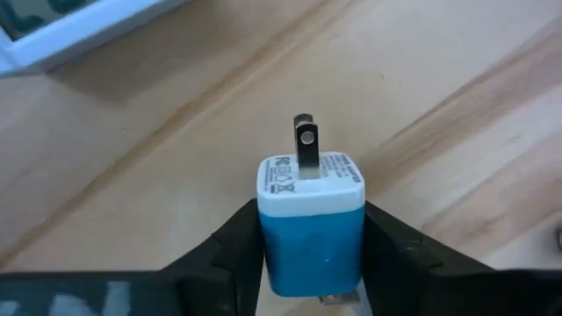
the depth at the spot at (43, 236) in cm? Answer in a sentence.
I'd say 11.2 centimetres.

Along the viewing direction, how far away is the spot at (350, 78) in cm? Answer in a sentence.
I'd estimate 10.4 centimetres.

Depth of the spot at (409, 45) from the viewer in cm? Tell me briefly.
Roughly 10.2 centimetres.

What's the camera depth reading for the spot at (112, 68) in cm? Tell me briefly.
About 9.3 centimetres.

